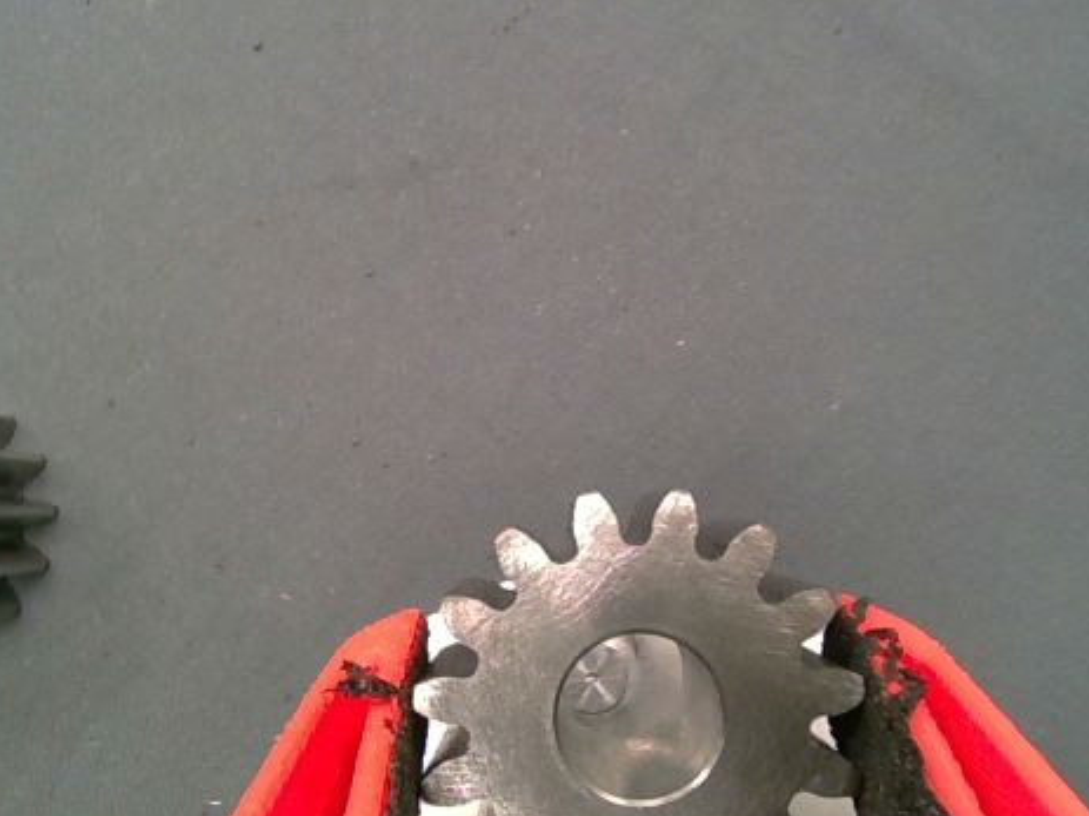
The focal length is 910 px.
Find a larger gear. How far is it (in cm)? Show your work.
Pixel: (584, 621)
Edges: (416, 696), (811, 737)
Size in the image = √((811 − 416)² + (737 − 696)²) = 397 px
Real size ≈ 3.5 cm
Distance = focal length × real size / size in the image = 910 × 3.5 / 397 = 8.0 cm
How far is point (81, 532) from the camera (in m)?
0.171
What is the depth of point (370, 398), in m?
0.173
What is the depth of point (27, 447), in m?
0.173
